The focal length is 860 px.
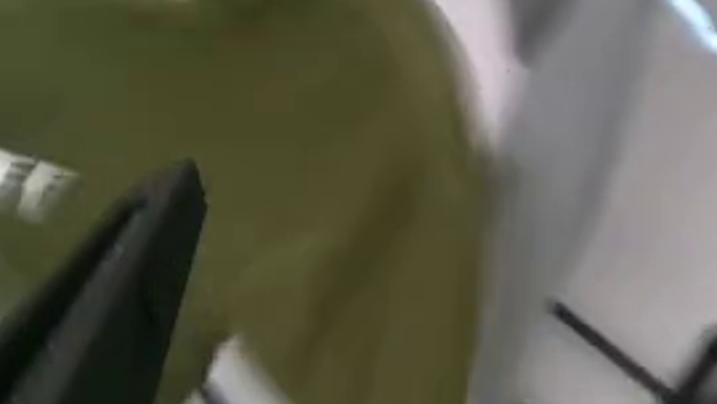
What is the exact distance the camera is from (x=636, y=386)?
3.565 ft

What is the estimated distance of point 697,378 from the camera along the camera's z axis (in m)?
1.07

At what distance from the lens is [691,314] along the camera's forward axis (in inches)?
44.46

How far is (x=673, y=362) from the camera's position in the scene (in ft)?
3.60

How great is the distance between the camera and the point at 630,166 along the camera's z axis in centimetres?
124.7

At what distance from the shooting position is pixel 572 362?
1108mm

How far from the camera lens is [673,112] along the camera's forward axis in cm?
128.6

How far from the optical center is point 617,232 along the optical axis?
46.90 inches

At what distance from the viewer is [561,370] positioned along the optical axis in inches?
43.43
